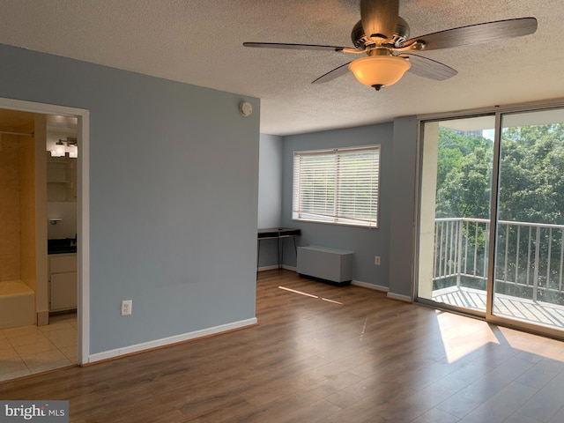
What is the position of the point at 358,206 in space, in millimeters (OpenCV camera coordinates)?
(1145, -73, 6047)

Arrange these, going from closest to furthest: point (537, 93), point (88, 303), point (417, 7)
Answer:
point (417, 7), point (88, 303), point (537, 93)

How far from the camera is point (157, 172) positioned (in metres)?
3.47

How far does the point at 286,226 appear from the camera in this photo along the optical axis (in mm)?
7152

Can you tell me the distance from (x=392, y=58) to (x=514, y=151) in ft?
10.2

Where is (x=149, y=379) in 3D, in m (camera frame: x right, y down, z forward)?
(-0.96, 1.22, 2.91)

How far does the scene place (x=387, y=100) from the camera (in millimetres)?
4105

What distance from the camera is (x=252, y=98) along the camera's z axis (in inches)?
161

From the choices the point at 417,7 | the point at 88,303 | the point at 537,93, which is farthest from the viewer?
the point at 537,93

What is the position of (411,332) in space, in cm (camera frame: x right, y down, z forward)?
(128, 121, 400)

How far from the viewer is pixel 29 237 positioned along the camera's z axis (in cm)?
428

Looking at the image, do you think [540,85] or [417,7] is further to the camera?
[540,85]

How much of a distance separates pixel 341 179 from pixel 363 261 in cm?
132

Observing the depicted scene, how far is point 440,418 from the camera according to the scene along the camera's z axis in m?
2.48

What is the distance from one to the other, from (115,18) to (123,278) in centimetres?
197

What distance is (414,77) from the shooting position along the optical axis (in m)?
3.24

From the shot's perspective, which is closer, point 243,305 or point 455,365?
point 455,365

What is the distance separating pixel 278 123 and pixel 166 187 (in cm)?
266

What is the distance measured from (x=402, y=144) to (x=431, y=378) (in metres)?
2.98

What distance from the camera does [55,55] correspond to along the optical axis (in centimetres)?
289

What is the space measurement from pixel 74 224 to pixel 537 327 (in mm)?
5191

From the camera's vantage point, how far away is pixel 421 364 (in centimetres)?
327
